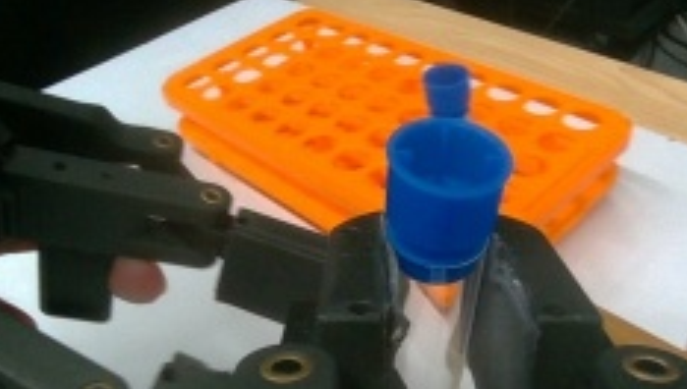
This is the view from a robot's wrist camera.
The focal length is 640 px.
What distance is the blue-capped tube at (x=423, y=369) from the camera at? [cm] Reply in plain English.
The z-distance from the camera to the blue-capped tube at (x=423, y=369) is 8.2 centimetres.
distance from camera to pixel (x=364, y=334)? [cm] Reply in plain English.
Pixel (x=364, y=334) appears at a camera distance of 7.3 centimetres.
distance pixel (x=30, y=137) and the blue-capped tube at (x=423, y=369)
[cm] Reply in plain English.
The direct distance between pixel (x=30, y=137) and the blue-capped tube at (x=423, y=369) works out to 12.3 centimetres.
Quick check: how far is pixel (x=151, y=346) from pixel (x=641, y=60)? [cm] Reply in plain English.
In the real scene, pixel (x=151, y=346) and pixel (x=641, y=60) are separated by 166.0 centimetres, point to point.
